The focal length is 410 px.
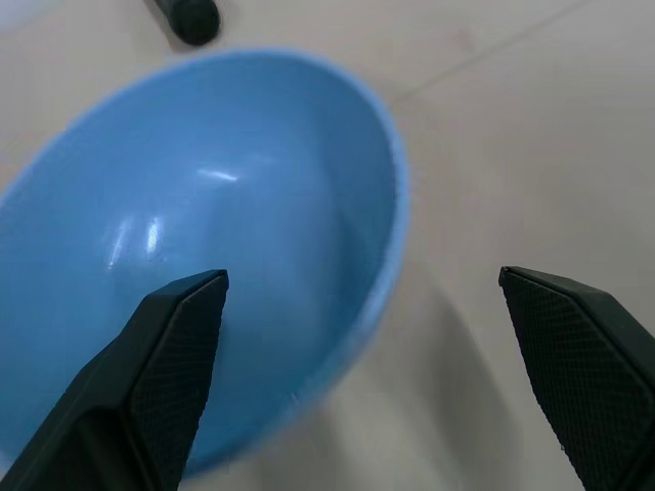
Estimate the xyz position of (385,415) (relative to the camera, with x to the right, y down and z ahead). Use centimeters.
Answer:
(1.7, 5.1, 12.3)

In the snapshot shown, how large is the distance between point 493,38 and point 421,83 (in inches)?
1.87

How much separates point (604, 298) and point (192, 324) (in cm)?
7.6

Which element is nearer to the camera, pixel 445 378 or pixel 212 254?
pixel 445 378

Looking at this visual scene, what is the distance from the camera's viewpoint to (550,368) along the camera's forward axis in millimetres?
81

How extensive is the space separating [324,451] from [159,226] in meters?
0.114

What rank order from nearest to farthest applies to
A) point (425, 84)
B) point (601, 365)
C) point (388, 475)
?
point (601, 365) < point (388, 475) < point (425, 84)

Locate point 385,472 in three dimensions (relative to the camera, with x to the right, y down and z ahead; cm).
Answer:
(1.6, 6.5, 11.6)

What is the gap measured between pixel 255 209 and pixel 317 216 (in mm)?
30

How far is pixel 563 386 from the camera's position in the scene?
0.076 m

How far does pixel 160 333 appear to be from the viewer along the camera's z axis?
0.067 meters

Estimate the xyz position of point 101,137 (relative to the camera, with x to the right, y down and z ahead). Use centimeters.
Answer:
(-9.1, -4.4, 16.3)

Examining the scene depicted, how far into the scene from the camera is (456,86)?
0.663 ft

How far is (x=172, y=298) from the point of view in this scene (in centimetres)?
7.6

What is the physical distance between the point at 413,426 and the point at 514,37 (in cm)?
19.9

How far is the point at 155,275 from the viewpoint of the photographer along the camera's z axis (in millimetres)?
168

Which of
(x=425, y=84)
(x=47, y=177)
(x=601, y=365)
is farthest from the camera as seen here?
(x=425, y=84)

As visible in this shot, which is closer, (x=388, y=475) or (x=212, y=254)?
(x=388, y=475)

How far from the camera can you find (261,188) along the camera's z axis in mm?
172

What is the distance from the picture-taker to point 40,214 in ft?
0.495

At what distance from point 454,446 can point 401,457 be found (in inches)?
0.61

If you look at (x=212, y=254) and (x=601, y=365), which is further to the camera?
(x=212, y=254)

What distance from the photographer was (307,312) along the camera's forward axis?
139 millimetres
